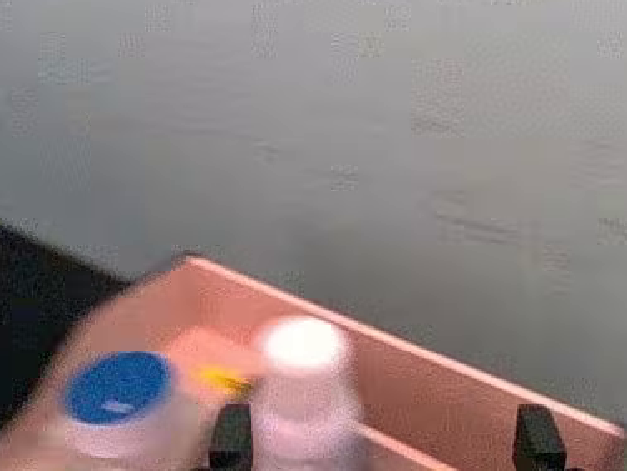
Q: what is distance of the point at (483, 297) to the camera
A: 41.7 cm
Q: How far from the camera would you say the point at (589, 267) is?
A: 36.4 cm
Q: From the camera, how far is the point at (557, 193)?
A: 35.6 cm
